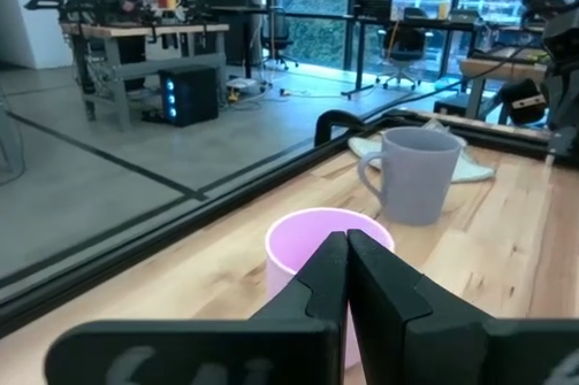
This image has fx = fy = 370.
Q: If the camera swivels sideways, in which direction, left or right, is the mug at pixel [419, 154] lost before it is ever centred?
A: Left
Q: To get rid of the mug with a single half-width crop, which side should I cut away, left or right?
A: Right
